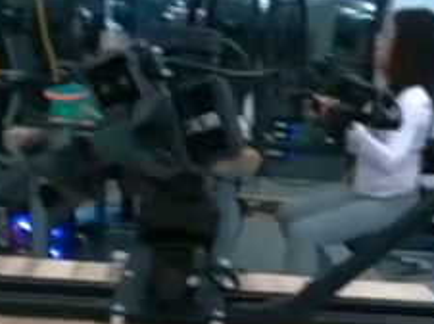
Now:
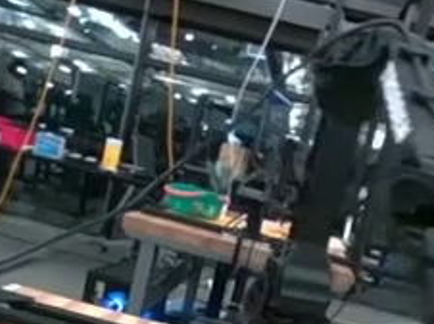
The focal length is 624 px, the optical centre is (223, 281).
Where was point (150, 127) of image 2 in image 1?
[24, 22]
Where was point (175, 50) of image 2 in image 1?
out of view
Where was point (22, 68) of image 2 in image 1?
out of view
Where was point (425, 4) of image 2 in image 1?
out of view
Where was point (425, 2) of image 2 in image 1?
out of view
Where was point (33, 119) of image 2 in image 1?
out of view
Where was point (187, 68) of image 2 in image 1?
out of view
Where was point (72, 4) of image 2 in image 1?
out of view
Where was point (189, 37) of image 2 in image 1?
out of view
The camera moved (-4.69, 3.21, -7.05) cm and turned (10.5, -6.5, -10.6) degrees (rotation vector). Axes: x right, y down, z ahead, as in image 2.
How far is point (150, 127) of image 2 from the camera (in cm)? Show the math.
Same point in image 1: (24, 22)
Lens distortion: small
With the camera's turn undone = (24, 22) rotated by (-10.5, 6.5, 10.6) degrees = (145, 129)
Parallax in x = 145 − 150 = -5 px, too small to triangulate
Depth ≈ 461.2 cm
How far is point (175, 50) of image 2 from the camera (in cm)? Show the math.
Same point in image 1: out of view, so can't triangulate
Depth ≈ 450.6 cm
